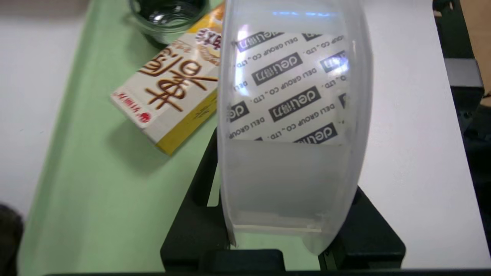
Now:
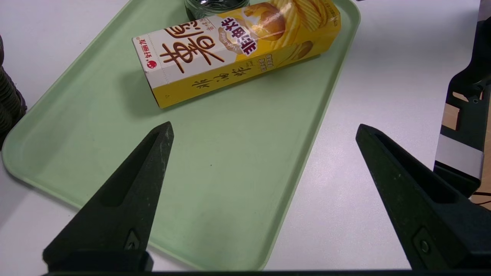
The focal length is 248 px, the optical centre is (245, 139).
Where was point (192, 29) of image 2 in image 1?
[169, 58]
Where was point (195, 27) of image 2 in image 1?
[171, 54]
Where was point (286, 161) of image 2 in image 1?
hidden
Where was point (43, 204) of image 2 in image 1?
out of view
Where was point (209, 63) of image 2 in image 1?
[204, 89]
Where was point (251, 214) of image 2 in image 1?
hidden
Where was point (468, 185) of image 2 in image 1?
[472, 96]
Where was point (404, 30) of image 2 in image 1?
out of view
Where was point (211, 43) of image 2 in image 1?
[196, 67]
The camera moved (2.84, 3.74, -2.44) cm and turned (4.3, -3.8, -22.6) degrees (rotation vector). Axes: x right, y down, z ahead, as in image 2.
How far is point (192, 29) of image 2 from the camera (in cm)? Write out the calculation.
Match in image 1: (169, 58)
Lens distortion: small
With the camera's turn undone = (169, 58) rotated by (-4.3, 3.8, 22.6) degrees = (220, 60)
Shift in y = 60 - 29 = 31 px
Pixels from centre = 60 - 139 = -79 px
Depth = (focal length · move down - pixels from centre · move ahead) / shift = (248 · 3.74 - (-79) · (-2.44)) / 31 = (927.52 - 192.76) / 31 = 734.76 / 31 = 23.7 cm
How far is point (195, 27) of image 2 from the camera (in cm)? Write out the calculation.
Match in image 1: (171, 54)
Lens distortion: small
With the camera's turn undone = (171, 54) rotated by (-4.3, 3.8, 22.6) degrees = (223, 57)
Shift in y = 57 - 27 = 30 px
Pixels from centre = 57 - 139 = -82 px
Depth = (focal length · move down - pixels from centre · move ahead) / shift = (248 · 3.74 - (-82) · (-2.44)) / 30 = (927.52 - 200.08) / 30 = 727.44 / 30 = 24.2 cm
